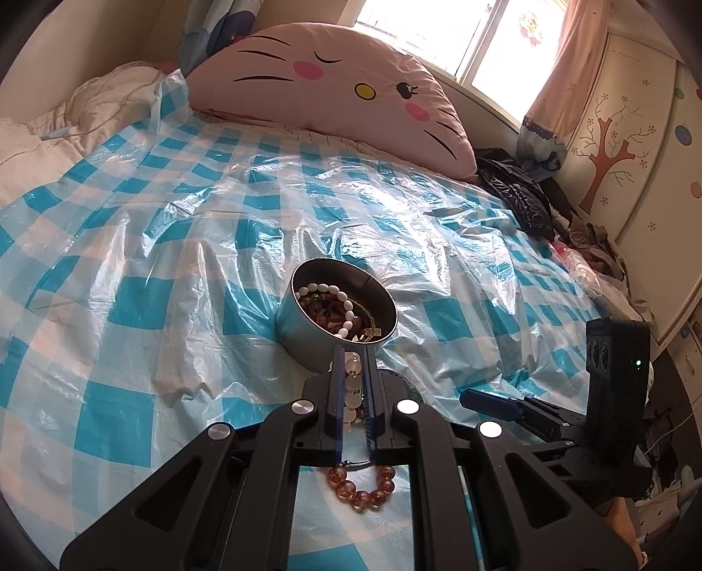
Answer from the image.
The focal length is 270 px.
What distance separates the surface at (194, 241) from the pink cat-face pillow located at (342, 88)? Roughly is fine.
roughly 29 inches
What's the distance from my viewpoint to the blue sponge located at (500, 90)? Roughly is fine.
I don't see the blue sponge anywhere in the frame.
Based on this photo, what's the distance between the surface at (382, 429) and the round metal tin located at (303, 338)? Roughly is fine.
Around 5 inches, point to point.
